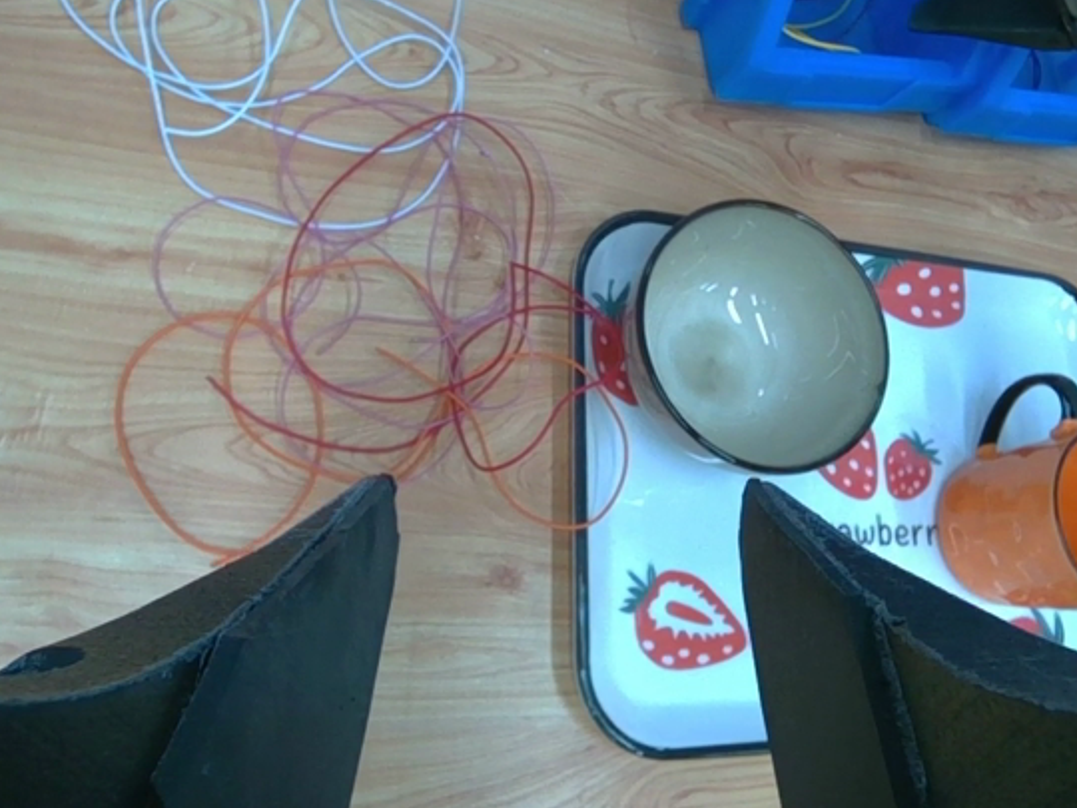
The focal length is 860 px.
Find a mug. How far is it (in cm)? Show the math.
Pixel: (758, 346)
Edges: (727, 461), (790, 209)
Size in the image = sqrt((790 - 727)**2 + (461 - 209)**2) = 260 px
True size ~ 12.4 cm
Depth = focal length * true size / size in the image = 860 * 12.4 / 260 = 41.0 cm
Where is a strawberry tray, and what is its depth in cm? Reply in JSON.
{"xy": [663, 659], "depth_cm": 41.0}
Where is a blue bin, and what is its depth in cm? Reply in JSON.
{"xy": [994, 90], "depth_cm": 48.8}
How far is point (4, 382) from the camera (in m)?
0.347
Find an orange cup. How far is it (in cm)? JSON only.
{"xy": [1042, 509], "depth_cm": 40.9}
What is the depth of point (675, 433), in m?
0.381
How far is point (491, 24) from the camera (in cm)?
45.9
